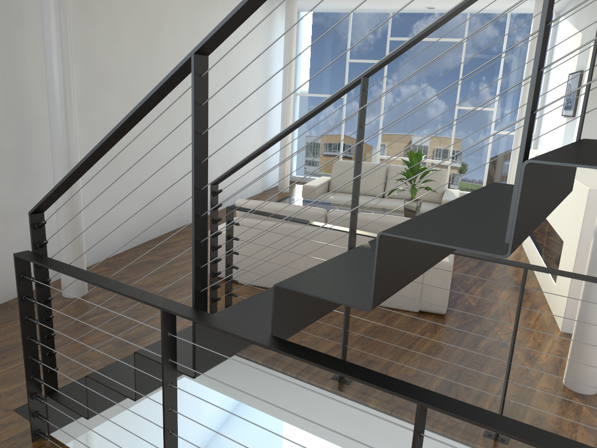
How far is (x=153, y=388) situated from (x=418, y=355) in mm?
1486

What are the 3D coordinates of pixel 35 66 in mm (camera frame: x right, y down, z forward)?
(-1540, -998, 3024)

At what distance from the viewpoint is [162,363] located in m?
1.36

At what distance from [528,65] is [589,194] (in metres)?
3.52

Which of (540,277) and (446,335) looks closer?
(446,335)

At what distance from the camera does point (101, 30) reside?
352 cm

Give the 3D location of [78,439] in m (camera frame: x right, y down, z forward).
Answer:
(-1.44, 1.33, 3.40)

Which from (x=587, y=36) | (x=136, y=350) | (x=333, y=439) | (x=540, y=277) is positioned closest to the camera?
(x=333, y=439)

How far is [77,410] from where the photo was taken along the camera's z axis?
70.1 inches

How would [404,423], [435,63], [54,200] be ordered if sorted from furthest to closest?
[435,63] > [404,423] > [54,200]

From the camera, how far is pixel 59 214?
301 centimetres

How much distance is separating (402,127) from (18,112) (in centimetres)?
538

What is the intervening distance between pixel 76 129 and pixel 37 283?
1456mm

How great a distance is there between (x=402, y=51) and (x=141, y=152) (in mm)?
2837

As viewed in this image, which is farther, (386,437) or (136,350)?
(136,350)

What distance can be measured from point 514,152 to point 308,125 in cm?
298

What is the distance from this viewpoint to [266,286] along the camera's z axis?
345 centimetres

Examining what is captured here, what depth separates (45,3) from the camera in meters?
2.70

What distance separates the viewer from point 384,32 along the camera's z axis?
7.07m

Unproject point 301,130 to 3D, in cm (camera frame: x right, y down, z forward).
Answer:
(4, -160, 773)

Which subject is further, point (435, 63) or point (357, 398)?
point (435, 63)

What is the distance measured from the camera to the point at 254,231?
3.38 m

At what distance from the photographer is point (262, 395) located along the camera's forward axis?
8.36 ft
